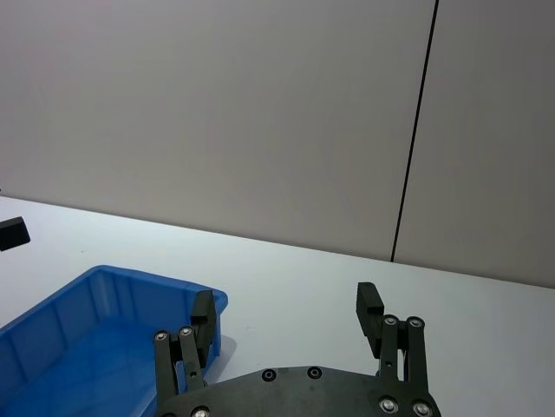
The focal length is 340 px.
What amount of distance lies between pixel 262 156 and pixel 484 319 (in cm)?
39.7

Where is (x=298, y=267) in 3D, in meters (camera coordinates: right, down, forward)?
(0.037, 0.094, 0.550)

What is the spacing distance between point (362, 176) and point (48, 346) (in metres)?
0.458

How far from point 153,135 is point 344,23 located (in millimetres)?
368

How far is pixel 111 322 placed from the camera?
422 millimetres

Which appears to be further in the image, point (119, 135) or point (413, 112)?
point (119, 135)

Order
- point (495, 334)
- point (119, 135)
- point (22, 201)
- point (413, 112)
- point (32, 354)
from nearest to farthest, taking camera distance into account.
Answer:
point (32, 354) → point (495, 334) → point (413, 112) → point (119, 135) → point (22, 201)

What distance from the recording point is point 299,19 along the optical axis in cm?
47.4

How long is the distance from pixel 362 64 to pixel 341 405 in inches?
18.42

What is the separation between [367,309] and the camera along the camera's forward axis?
15.3 cm

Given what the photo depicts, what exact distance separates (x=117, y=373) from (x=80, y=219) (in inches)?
16.57

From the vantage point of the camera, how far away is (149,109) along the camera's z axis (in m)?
0.591

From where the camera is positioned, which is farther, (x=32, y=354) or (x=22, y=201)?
(x=22, y=201)

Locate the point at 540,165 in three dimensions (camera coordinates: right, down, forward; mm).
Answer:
(351, -57, 448)

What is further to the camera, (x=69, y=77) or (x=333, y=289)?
(x=69, y=77)

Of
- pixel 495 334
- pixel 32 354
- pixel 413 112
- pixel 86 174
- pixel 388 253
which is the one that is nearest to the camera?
pixel 32 354

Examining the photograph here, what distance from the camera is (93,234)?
0.624 m

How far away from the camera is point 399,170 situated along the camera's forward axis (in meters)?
0.512

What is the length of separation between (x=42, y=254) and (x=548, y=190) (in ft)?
2.528

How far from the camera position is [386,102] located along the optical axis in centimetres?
48.1

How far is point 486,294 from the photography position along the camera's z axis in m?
0.487

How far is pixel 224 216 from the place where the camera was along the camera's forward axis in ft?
2.096

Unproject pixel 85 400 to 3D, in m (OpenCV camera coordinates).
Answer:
(-0.186, 0.186, 0.330)
